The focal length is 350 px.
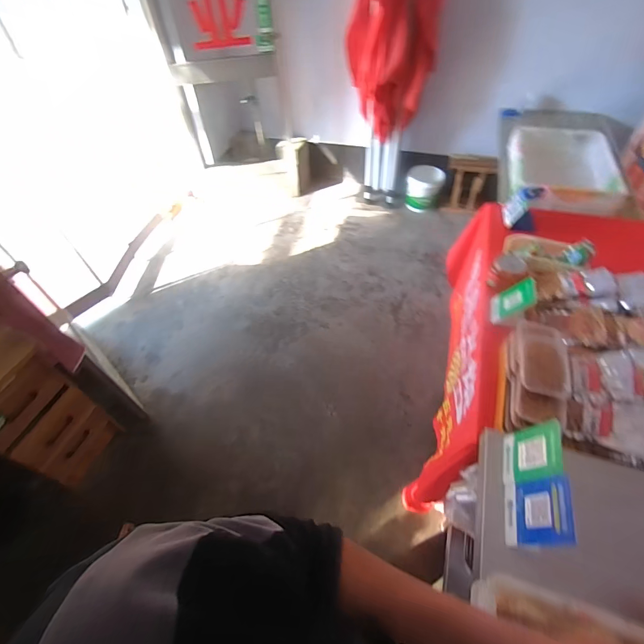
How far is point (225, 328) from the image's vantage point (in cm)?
230.8

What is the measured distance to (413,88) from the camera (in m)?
2.260

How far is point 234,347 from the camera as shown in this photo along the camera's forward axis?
2.170 meters

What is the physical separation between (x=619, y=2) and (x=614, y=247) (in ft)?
4.865

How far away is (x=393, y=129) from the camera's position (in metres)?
2.470

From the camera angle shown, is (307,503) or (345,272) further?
(345,272)

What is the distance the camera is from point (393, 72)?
6.967 ft

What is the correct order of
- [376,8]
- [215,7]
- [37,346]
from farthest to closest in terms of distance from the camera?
[215,7] → [376,8] → [37,346]

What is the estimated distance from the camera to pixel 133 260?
256.4 cm

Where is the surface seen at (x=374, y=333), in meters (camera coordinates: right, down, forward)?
(0.320, 0.075, 2.151)

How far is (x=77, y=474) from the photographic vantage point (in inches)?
62.47

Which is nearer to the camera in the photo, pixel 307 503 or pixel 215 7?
pixel 307 503

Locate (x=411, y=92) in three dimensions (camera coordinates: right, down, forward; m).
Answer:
(0.576, -1.485, 2.273)

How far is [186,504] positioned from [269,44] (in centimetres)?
275.2

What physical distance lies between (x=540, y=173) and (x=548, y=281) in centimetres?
103.2

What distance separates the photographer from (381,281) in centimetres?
246.5

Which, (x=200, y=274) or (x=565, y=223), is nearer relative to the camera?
(x=565, y=223)

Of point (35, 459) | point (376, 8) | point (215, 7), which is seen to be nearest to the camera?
point (35, 459)

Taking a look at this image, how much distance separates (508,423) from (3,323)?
5.420 feet

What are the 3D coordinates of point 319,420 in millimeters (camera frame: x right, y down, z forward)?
(-16, 522, 1861)

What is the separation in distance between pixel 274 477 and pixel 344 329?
91.8 centimetres

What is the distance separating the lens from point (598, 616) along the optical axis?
582 mm

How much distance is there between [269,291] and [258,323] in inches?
12.89
